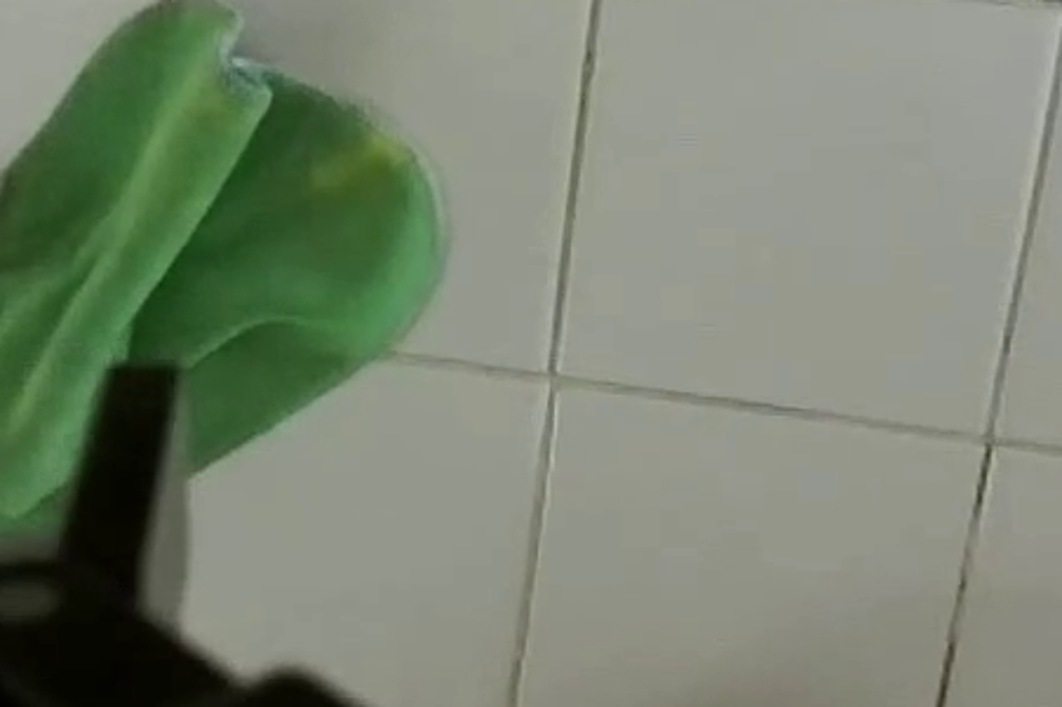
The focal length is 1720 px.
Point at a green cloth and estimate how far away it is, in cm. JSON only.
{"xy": [200, 236], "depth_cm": 46.3}
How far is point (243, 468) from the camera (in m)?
0.484
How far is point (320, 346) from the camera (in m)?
0.460
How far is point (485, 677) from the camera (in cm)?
48.3
